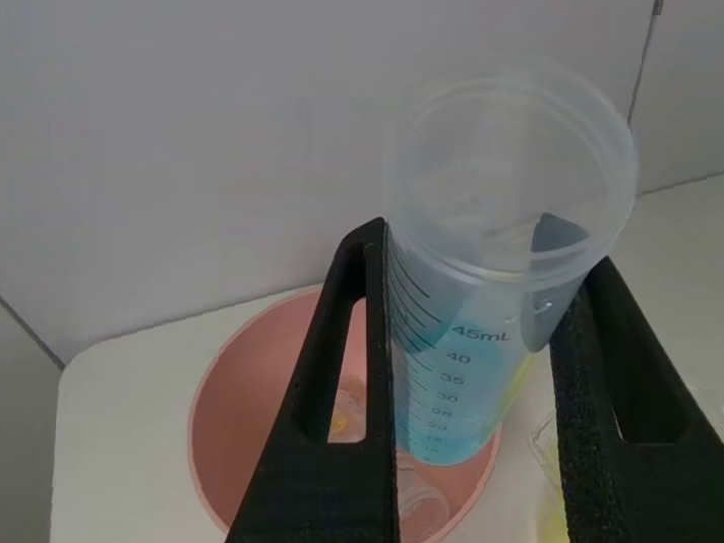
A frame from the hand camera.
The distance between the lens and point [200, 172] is 36.6 cm.
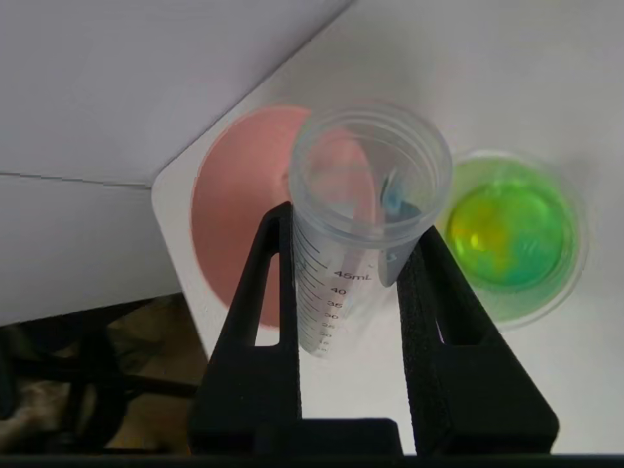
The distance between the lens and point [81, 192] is 40.8 cm.
